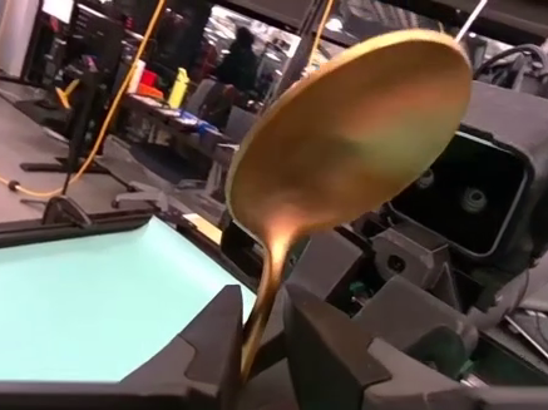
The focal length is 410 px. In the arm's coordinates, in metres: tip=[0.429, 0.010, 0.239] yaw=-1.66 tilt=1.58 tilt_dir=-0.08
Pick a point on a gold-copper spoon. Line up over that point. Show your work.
Gold-copper spoon: at (353, 138)
Where the gripper would land: (260, 300)
Offset right in the image ≈ 0.002 m
Offset up in the image ≈ 0.009 m
Image right, in the arm's axes = (cos(yaw), sin(yaw)) = (cos(-1.66), sin(-1.66)) = (-0.089, -0.996)
Image up, in the arm's axes = (-sin(yaw), cos(yaw)) = (0.996, -0.089)
Move = offset right × image right + offset up × image up = 0.002 × (-0.089, -0.996) + 0.009 × (0.996, -0.089) = (0.009, -0.003) m
Goal = tip + move = (0.429, 0.010) + (0.009, -0.003) = (0.438, 0.007) m
Length of the move = √(0.009² + (-0.003)²) = 0.009 m
Already lined up (within 0.02 m)? 0.009 < 0.02, so yes
